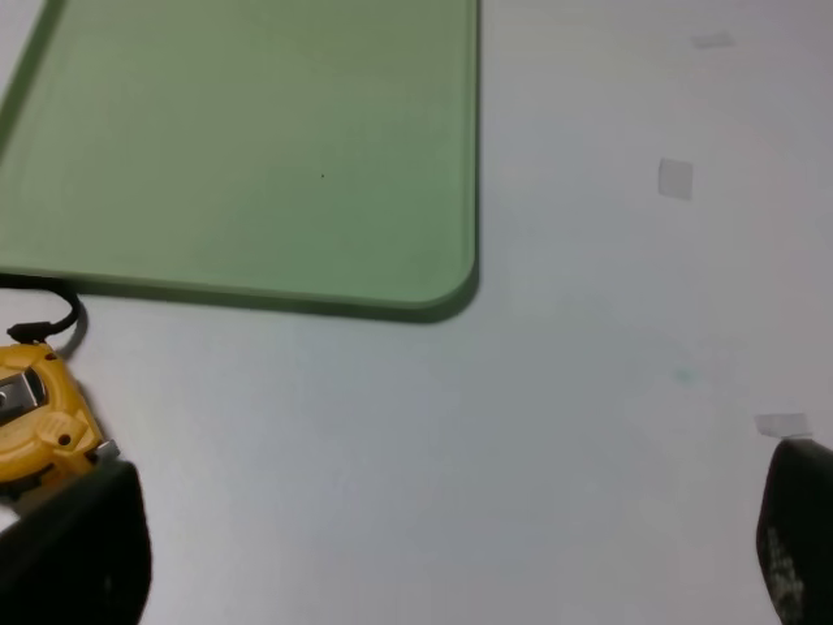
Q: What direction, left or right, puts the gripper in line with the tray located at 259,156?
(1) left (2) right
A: 1
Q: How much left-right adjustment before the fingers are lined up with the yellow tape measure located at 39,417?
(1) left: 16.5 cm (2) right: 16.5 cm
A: 1
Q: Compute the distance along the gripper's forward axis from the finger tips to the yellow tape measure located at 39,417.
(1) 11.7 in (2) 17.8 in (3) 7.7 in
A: 3
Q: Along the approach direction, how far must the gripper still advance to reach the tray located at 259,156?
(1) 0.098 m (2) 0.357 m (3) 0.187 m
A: 2
